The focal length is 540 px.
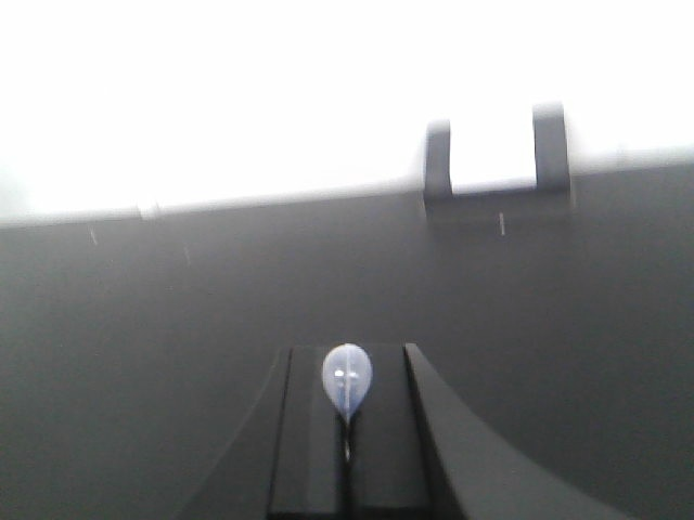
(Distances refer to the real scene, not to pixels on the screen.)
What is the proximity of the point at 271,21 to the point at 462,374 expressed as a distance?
18.35 inches

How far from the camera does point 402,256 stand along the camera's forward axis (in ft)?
1.703

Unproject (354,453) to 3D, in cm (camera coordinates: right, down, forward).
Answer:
(0.1, 3.5, 8.9)

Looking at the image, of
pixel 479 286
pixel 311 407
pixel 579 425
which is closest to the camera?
pixel 311 407

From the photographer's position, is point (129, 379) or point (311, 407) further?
point (129, 379)

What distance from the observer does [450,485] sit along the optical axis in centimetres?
7.1

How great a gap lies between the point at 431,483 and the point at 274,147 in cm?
65.3

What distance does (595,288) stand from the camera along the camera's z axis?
40.9cm

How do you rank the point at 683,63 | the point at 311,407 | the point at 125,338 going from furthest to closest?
the point at 683,63 > the point at 125,338 > the point at 311,407

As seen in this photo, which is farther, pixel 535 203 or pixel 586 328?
pixel 535 203

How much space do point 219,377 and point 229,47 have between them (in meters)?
0.421

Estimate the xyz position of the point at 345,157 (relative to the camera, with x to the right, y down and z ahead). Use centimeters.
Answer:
(-0.2, -11.0, 68.2)

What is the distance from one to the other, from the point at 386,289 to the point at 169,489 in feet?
0.756

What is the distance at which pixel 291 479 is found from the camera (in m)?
0.078

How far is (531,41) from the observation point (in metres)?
0.559

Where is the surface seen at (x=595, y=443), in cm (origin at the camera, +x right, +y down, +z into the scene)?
(13.3, 10.7, 28.9)

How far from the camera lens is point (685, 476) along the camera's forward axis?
0.262 meters

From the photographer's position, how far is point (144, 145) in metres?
0.759

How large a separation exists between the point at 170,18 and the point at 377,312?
1.517 feet

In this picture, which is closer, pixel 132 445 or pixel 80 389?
pixel 132 445

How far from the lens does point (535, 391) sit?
13.04 inches

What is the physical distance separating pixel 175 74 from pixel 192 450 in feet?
1.657

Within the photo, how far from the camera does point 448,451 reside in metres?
0.079
